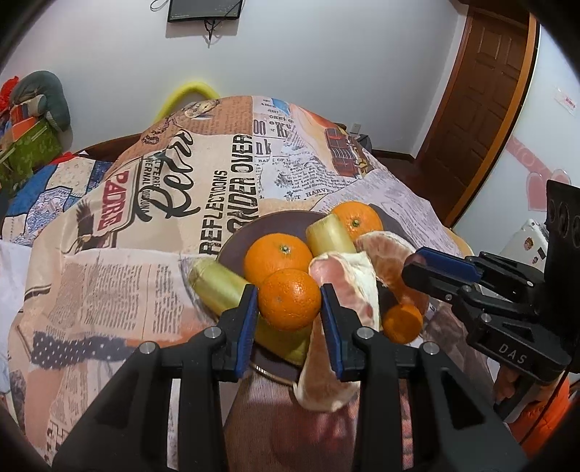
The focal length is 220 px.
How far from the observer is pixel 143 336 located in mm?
141

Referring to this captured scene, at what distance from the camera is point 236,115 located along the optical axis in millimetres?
474

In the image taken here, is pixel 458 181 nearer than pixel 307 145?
No

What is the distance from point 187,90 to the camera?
1012 mm

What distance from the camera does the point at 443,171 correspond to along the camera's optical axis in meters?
1.720

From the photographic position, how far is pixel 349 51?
112.2 cm

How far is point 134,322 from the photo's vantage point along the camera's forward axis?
5.78 inches

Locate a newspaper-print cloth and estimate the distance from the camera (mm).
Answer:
(109, 283), 159 mm

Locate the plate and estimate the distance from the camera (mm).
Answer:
[232, 243], 217 mm

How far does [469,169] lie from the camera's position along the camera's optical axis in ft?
4.691

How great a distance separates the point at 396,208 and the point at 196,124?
44.8 centimetres

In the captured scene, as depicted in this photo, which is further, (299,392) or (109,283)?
(109,283)

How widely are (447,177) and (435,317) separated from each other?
2.076m

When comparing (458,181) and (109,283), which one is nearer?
(109,283)

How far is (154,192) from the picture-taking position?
28.2 centimetres

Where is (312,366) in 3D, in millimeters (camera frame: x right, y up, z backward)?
(13, -81, -120)

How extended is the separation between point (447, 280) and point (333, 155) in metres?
0.401

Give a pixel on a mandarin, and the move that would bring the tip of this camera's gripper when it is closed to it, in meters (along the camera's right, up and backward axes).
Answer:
[289,300], offset (0.000, 0.003, 0.027)

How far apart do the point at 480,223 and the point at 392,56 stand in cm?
138.4

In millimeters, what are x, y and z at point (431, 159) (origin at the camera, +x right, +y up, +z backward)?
(1412, 748, -1833)
